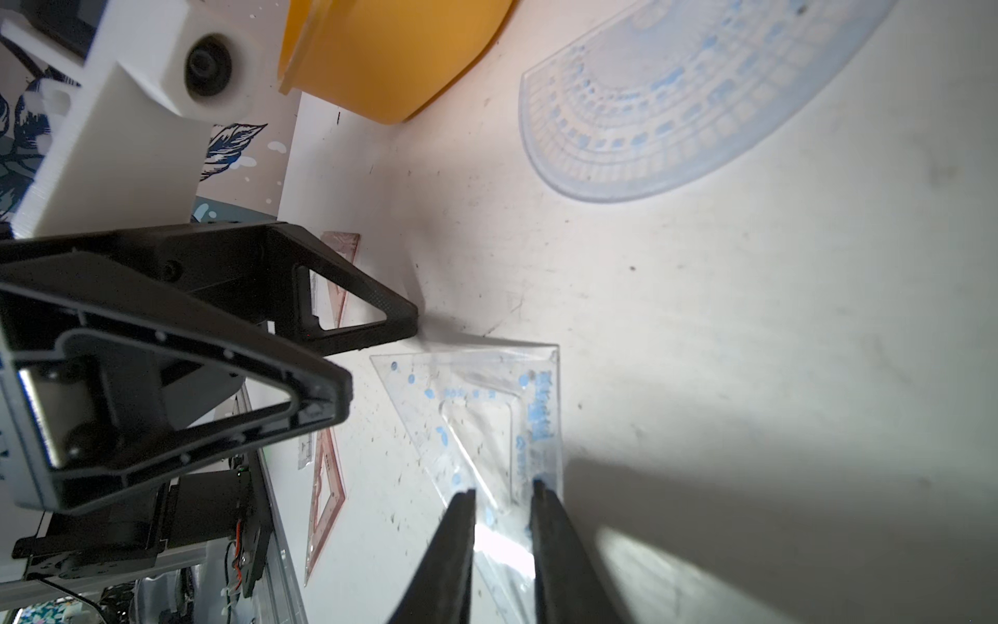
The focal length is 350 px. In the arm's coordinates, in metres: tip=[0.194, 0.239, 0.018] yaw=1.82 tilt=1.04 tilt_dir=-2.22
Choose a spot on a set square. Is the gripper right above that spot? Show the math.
Set square: pixel (540, 427)
Going straight down, the gripper lands at: (532, 501)
Offset right in the picture ≈ 0.005 m
Offset up in the picture ≈ 0.019 m
Picture right, in the arm's axes = (cos(yaw), sin(yaw)) = (cos(1.82), sin(1.82)) = (-0.247, 0.969)
Picture up, in the arm's axes = (-sin(yaw), cos(yaw)) = (-0.969, -0.247)
Move = offset right * picture right + offset up * picture up = 0.005 * (-0.247, 0.969) + 0.019 * (-0.969, -0.247) = (-0.020, 0.000) m
Target = tip + move = (0.194, 0.239) + (-0.020, 0.000) = (0.174, 0.239) m
Distance to move = sqrt((-0.020)^2 + 0.000^2) = 0.02000 m
Lined up (within 0.02 m)? 0.02000 >= 0.02, so no
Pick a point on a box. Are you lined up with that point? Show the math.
Box: pixel (389, 59)
Going straight down, the gripper lands at: (532, 501)
Offset right in the picture ≈ -0.048 m
Offset up in the picture ≈ 0.165 m
Picture right, in the arm's axes = (cos(yaw), sin(yaw)) = (cos(1.82), sin(1.82)) = (-0.247, 0.969)
Picture up, in the arm's axes = (-sin(yaw), cos(yaw)) = (-0.969, -0.247)
Move = offset right * picture right + offset up * picture up = -0.048 * (-0.247, 0.969) + 0.165 * (-0.969, -0.247) = (-0.148, -0.087) m
Target = tip + move = (0.194, 0.239) + (-0.148, -0.087) = (0.046, 0.152) m
Distance to move = sqrt((-0.148)^2 + (-0.087)^2) = 0.172 m
Lined up (within 0.02 m)? 0.172 >= 0.02, so no
